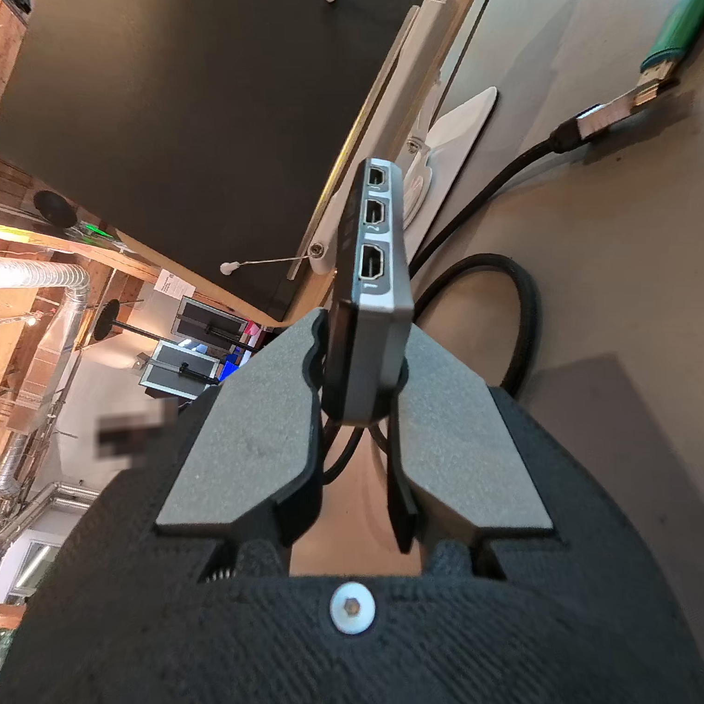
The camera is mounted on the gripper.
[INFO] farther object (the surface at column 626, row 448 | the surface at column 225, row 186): surface at column 225, row 186
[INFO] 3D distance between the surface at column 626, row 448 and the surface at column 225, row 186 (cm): 32.8
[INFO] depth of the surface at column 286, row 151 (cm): 30.0
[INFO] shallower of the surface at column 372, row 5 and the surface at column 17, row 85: surface at column 372, row 5
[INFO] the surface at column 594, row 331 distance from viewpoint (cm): 14.8
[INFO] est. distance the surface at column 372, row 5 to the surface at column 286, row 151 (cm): 12.2
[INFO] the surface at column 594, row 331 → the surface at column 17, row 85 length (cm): 61.8
